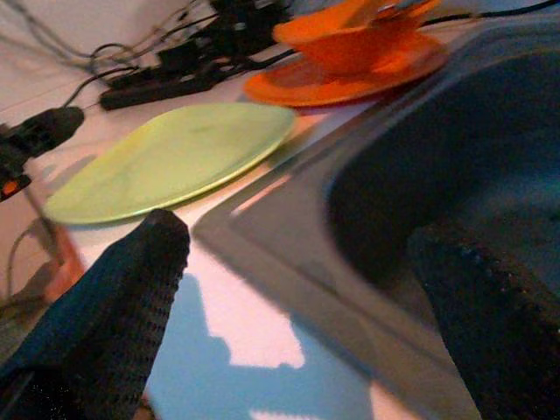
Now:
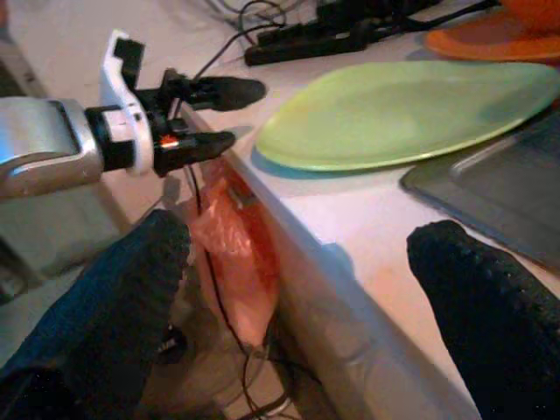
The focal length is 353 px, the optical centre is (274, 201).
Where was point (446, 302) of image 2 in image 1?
on the gripper
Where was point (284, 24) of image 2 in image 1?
[138, 67]
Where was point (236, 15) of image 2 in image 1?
[87, 59]
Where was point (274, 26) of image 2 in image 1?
[129, 69]
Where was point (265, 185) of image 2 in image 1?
[77, 237]
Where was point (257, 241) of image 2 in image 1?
hidden
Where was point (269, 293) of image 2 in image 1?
hidden
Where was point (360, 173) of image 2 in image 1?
hidden
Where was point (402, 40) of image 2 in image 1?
[242, 79]
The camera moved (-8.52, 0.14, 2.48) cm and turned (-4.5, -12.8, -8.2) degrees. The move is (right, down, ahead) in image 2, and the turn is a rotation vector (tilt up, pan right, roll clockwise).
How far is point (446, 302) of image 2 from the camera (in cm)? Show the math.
In image 1: it moves with the camera, so can't triangulate
Estimated depth ≈ 8.3 cm
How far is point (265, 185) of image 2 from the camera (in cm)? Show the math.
In image 1: (77, 237)
Lens distortion: small
With the camera's turn undone = (77, 237) rotated by (4.5, 12.8, 8.2) degrees = (170, 187)
Parallax in x = 170 − 265 = -95 px
Pixels from centre = 170 − 274 = -104 px
Depth = (focal length × move right − pixels from centre × move ahead) / parallax = (353 × (-8.52) − (-104) × 2.48) / (-95) = (-3007.56 − (-257.92)) / (-95) = -2749.64 / (-95) = 28.9 cm
